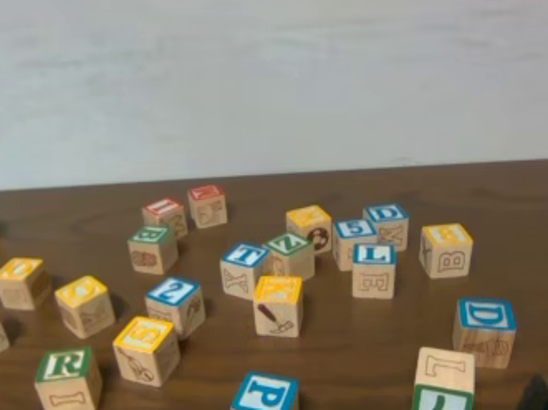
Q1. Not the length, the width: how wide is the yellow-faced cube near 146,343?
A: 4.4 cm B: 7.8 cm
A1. A

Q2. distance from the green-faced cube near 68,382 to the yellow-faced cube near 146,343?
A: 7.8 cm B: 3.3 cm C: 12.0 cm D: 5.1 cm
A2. D

